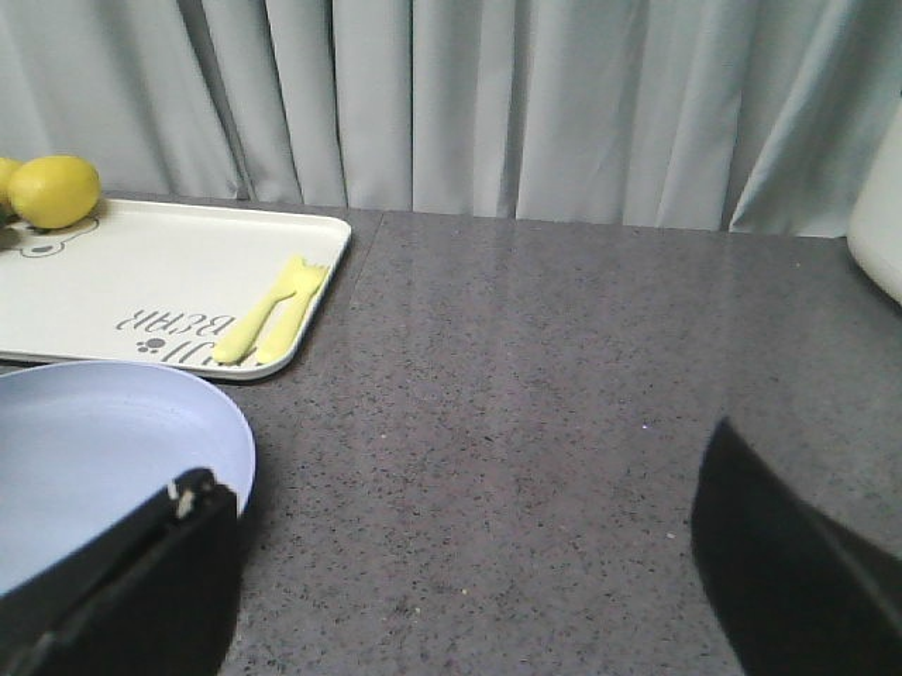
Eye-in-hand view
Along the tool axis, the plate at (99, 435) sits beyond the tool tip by 27.9 centimetres.
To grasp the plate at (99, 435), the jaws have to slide left.
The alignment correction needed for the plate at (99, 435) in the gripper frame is 21.8 centimetres left and 14.6 centimetres down.
